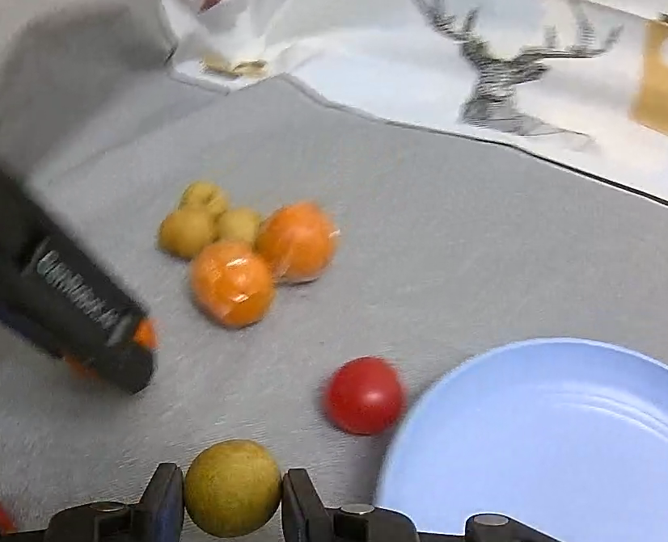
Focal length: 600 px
**Question:** Tell me the distance from the camera to the spot at column 513, row 131.
[A] 103.7 inches
[B] 58.6 inches
[C] 33.1 inches
[D] 18.7 inches
**Answer:** [D] 18.7 inches

**Question:** Depth estimate for the spot at column 557, row 70, please.
[A] 34.2 inches
[B] 11.4 inches
[C] 19.8 inches
[D] 59.3 inches
**Answer:** [C] 19.8 inches

**Question:** What depth does the camera see the spot at column 355, row 163 at?
[A] 15.9 inches
[B] 11.0 inches
**Answer:** [A] 15.9 inches

**Question:** Which is closer: the spot at column 449, row 150, the spot at column 44, row 69?
[A] the spot at column 44, row 69
[B] the spot at column 449, row 150
**Answer:** [A] the spot at column 44, row 69

